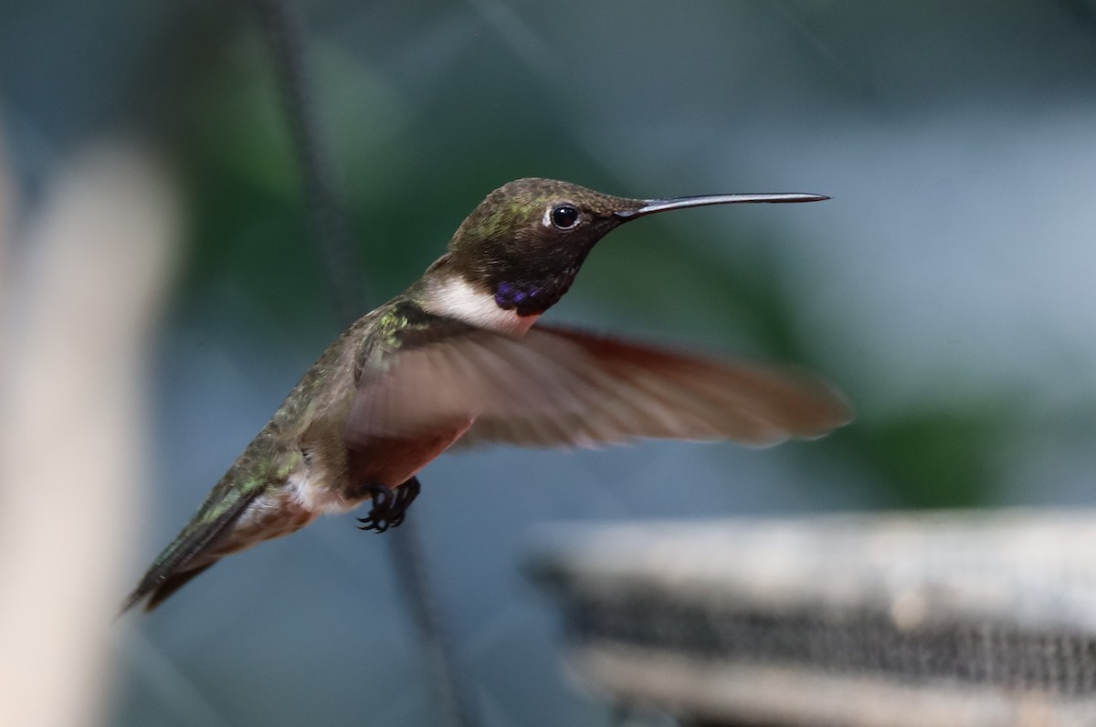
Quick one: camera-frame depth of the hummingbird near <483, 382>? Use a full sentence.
Seen from the camera, the hummingbird near <483, 382> lies at a depth of 17.5 cm.

